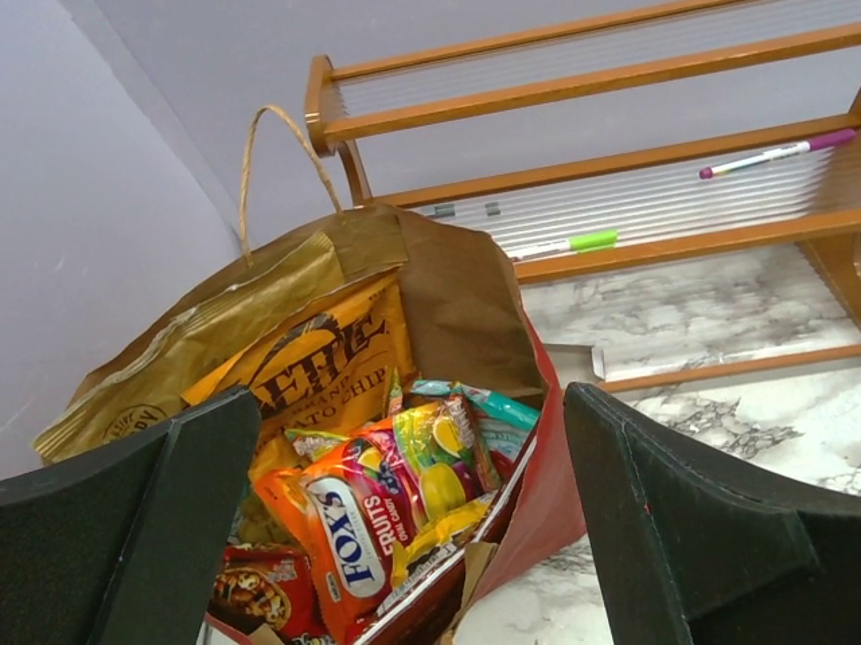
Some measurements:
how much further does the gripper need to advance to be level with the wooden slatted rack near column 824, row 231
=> Approx. 24.3 cm.
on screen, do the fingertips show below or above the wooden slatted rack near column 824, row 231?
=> The fingertips appear below the wooden slatted rack near column 824, row 231 in the frame.
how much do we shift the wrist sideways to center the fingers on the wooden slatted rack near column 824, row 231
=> Looks like 32.0 cm to the right.
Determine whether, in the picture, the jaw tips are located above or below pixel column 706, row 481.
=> In the picture, the jaw tips are above pixel column 706, row 481.
